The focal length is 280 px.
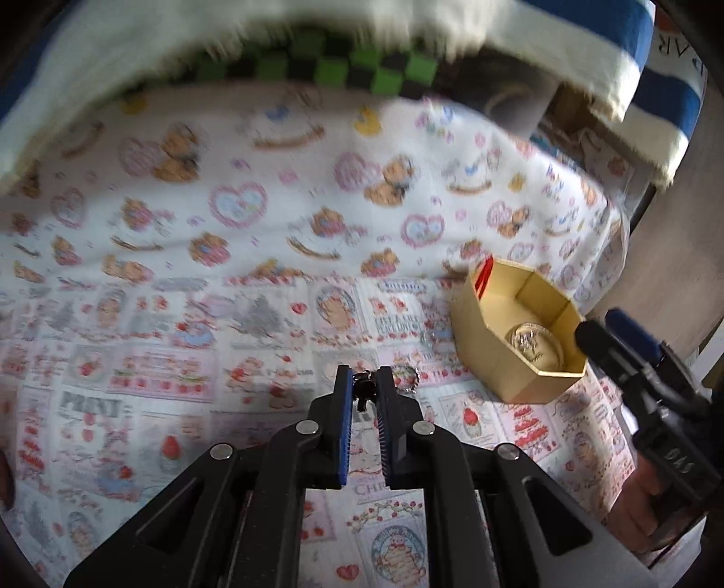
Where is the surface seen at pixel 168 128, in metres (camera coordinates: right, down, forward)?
(-0.101, -0.091, 0.098)

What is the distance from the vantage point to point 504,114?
15.3cm

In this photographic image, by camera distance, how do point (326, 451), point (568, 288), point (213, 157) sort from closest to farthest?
point (326, 451) → point (213, 157) → point (568, 288)

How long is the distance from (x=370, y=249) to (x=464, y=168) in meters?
0.092

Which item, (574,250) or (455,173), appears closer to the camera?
(455,173)

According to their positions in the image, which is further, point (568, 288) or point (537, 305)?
point (568, 288)

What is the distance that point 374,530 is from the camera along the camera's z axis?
0.103 metres

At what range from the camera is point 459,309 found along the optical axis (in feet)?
0.682

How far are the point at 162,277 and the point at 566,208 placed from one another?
1.165 feet

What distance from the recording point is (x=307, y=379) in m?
0.155

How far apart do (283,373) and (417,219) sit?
139mm

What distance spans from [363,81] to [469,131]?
0.085 meters

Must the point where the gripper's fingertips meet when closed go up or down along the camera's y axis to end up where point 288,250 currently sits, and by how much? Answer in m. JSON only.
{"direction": "up", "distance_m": 0.071}

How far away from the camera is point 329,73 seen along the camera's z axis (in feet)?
0.294

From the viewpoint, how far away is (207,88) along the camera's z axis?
91 millimetres

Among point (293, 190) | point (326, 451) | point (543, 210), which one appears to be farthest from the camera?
point (543, 210)

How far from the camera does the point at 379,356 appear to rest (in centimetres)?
17.8

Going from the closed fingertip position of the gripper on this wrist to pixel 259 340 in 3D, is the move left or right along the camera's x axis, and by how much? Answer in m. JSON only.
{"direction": "left", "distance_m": 0.062}

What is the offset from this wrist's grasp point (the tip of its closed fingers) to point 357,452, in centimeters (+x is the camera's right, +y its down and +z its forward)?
(-0.2, 4.5, 0.2)

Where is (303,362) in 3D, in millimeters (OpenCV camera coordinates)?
(-34, 36, 162)

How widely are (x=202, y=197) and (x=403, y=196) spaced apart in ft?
0.423

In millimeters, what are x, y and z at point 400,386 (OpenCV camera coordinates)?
(25, 52, 165)

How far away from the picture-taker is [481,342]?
0.173m

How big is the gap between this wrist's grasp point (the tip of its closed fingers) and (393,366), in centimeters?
5.0

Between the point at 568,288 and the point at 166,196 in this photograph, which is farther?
the point at 568,288

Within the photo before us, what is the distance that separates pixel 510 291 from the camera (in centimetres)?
24.9
